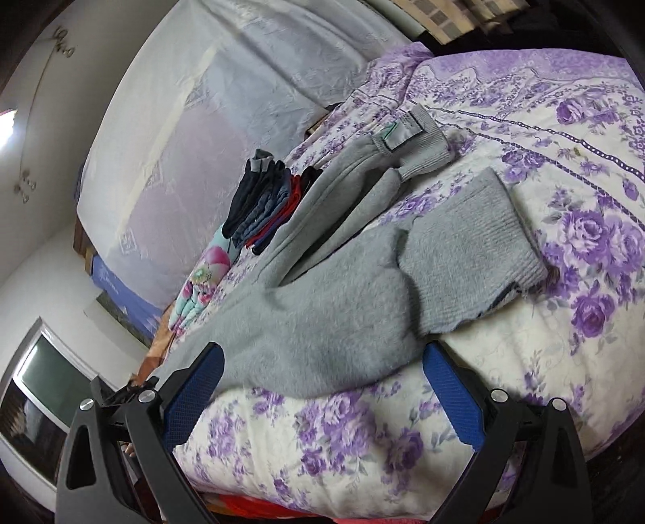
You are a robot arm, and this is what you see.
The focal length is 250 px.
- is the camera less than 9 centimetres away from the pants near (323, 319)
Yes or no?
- no
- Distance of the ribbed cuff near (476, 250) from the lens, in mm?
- 95 millimetres
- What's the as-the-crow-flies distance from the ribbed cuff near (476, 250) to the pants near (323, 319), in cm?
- 9.0 centimetres
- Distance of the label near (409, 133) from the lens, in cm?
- 21.1 centimetres
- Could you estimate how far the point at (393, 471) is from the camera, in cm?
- 8.4 centimetres
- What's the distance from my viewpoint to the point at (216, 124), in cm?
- 79.1 centimetres
